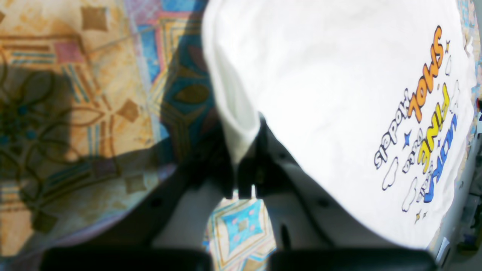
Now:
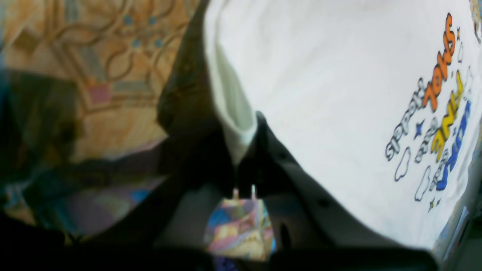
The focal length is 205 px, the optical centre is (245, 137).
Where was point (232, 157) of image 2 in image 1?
moved
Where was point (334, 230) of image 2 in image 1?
on the gripper
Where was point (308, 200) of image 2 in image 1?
on the gripper
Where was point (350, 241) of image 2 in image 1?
on the gripper
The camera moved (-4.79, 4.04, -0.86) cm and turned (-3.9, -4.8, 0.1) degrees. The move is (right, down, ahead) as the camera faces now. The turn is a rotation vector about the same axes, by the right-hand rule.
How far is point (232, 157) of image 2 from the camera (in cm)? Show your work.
Match in image 1: it moved, so can't triangulate
Estimated depth ~ 10.0 cm
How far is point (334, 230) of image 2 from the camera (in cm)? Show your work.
Match in image 1: it moves with the camera, so can't triangulate
Estimated depth ~ 5.5 cm
